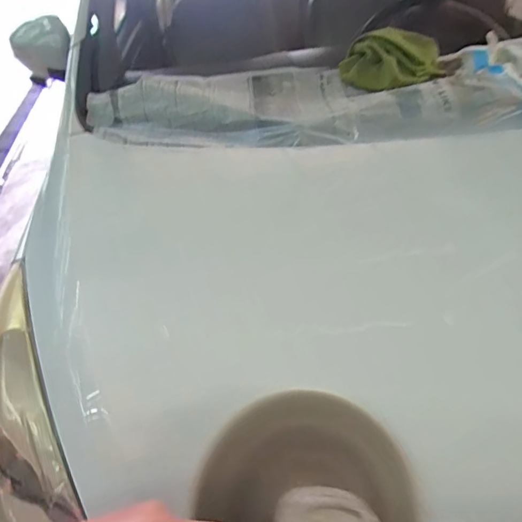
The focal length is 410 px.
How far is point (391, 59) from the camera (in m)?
0.78
